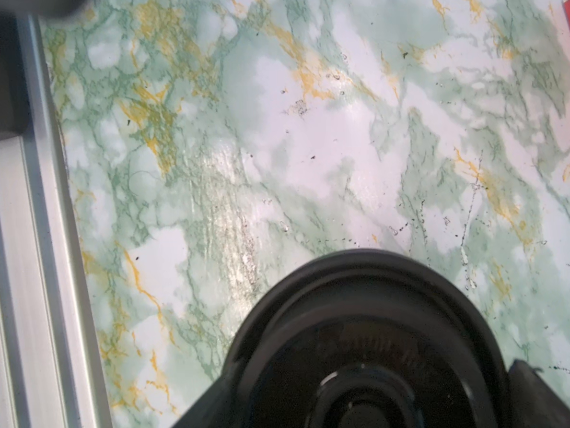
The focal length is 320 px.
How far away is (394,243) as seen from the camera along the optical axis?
197 millimetres

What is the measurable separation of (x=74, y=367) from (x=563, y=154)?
33.7 centimetres

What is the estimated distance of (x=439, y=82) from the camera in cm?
19.1

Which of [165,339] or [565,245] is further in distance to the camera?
[165,339]

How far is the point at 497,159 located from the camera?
18.0 cm

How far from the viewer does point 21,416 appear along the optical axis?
0.839 ft

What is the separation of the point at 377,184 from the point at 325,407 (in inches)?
5.61

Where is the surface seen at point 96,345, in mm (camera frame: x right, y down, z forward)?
(-112, 76, 246)

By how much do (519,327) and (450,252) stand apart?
6.2 centimetres

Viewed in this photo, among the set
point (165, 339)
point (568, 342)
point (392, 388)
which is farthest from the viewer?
point (165, 339)

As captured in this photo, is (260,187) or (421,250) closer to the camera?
(421,250)

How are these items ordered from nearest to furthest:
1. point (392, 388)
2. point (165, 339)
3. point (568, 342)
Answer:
point (392, 388) < point (568, 342) < point (165, 339)

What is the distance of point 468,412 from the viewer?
7.5 cm

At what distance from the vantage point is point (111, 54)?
0.817 ft

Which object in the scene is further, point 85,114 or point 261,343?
point 85,114

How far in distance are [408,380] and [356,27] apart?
0.204 m

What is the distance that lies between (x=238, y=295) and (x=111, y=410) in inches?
3.97

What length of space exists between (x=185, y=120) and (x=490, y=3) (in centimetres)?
21.8

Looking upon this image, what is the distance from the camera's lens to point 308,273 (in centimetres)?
10.0

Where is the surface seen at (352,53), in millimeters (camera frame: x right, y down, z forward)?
(46, -101, 207)

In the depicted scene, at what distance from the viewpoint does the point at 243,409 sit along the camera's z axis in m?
0.090

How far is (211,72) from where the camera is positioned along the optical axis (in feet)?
0.760

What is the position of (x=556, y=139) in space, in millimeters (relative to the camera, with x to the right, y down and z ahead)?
(175, -45, 170)
